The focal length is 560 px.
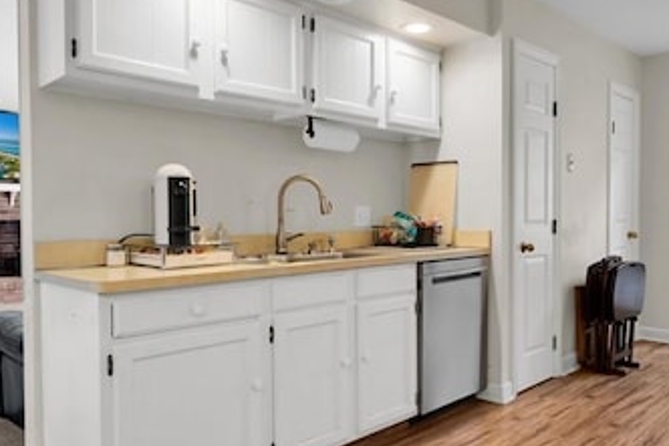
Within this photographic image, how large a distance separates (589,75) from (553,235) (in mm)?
1369

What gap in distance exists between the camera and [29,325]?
2292mm

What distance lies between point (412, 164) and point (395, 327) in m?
1.34

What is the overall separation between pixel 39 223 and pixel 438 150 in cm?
233

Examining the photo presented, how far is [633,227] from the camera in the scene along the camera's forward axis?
4875 mm

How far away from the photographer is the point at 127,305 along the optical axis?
6.19 feet

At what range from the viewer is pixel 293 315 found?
238cm

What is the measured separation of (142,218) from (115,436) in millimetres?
993

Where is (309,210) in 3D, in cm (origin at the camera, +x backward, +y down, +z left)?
(-324, -7, 13)

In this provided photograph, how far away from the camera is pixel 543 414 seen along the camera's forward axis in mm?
3152

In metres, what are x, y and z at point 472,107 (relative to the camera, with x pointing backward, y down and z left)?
(-3.45, -0.71, -0.87)

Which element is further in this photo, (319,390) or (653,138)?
(653,138)

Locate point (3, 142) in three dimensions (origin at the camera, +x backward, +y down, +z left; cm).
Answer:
(-799, -109, 445)

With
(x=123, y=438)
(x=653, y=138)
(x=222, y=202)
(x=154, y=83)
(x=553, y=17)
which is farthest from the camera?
(x=653, y=138)

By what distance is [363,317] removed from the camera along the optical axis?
2682 millimetres

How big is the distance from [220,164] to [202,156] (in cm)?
10

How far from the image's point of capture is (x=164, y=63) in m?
2.30

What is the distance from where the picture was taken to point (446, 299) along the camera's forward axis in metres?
3.12

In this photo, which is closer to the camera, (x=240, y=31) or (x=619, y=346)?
(x=240, y=31)

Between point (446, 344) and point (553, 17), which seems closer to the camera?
point (446, 344)

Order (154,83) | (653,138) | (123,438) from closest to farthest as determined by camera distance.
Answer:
(123,438)
(154,83)
(653,138)

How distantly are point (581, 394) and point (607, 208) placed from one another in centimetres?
167

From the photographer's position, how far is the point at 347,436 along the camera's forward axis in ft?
8.59
